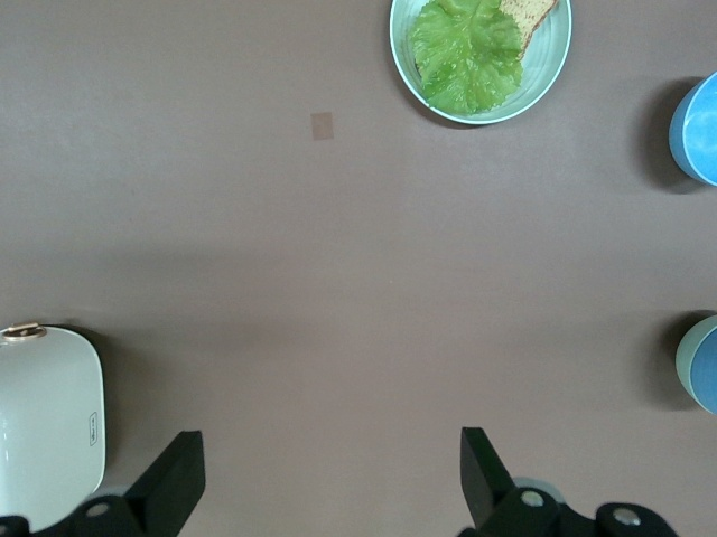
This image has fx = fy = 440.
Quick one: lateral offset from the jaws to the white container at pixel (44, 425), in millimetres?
305 to the left

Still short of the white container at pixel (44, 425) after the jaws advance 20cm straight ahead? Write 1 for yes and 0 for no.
1

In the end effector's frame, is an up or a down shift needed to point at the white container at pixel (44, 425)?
down

